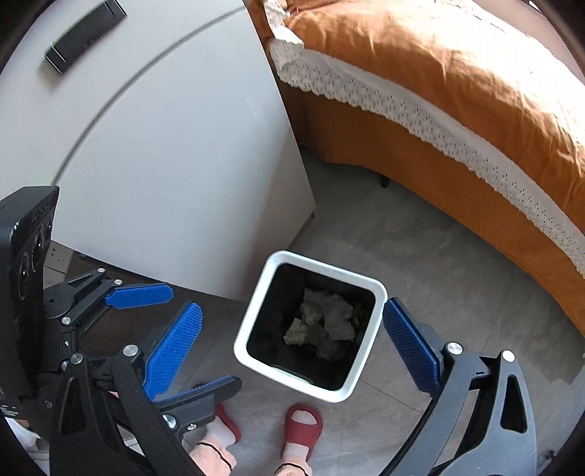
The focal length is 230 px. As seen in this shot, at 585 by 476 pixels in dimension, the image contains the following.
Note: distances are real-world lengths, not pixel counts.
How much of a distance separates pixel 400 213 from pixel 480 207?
302mm

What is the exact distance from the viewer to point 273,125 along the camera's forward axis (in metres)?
0.32

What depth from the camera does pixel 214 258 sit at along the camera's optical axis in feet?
1.23

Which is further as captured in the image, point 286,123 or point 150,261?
point 286,123

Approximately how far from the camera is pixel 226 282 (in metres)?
0.44

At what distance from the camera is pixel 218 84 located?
20.2 cm

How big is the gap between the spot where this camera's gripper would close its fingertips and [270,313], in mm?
312

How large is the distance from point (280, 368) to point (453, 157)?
483 millimetres

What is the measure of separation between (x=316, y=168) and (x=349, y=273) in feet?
1.75

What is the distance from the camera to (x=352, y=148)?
51.9cm

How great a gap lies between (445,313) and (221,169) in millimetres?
667

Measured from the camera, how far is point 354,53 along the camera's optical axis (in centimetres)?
26.2

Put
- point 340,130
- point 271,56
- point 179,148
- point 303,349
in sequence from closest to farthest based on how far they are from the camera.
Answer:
point 179,148 < point 271,56 < point 340,130 < point 303,349

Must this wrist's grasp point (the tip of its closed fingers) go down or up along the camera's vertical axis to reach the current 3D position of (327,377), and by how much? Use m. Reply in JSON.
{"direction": "down", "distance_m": 0.203}

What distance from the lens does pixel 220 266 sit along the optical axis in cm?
39.9

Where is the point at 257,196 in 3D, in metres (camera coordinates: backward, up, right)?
(-0.386, 0.077, -0.061)

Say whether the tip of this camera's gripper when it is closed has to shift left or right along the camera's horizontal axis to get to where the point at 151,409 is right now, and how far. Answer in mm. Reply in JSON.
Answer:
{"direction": "left", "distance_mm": 40}

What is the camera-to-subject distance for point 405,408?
1.477 feet

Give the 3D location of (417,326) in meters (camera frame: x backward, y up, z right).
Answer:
(-0.079, -0.036, 0.053)

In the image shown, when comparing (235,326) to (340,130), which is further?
(235,326)

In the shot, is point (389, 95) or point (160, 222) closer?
point (160, 222)

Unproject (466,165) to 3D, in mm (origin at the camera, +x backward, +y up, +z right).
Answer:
(-298, 136, 315)

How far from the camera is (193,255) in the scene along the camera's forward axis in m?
0.32

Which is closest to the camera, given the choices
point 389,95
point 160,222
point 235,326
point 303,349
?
point 160,222

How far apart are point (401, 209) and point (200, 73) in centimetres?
65.8

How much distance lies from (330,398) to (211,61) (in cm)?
47.3

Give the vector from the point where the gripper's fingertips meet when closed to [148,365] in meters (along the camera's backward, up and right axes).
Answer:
(0.070, -0.008, -0.053)
